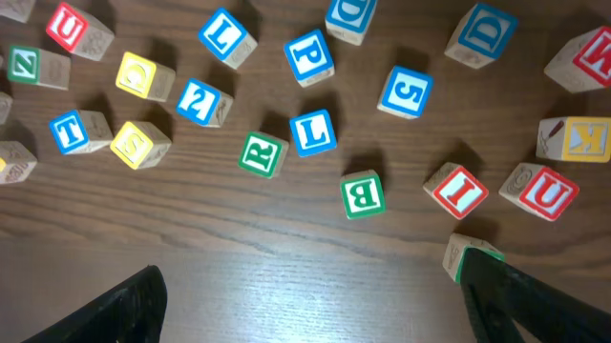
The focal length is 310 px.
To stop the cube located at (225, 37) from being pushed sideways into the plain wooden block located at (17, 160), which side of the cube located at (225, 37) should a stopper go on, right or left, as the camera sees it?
left
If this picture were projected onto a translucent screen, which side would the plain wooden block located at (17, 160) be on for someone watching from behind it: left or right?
right
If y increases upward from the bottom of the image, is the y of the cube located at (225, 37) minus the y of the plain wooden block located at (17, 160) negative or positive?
positive
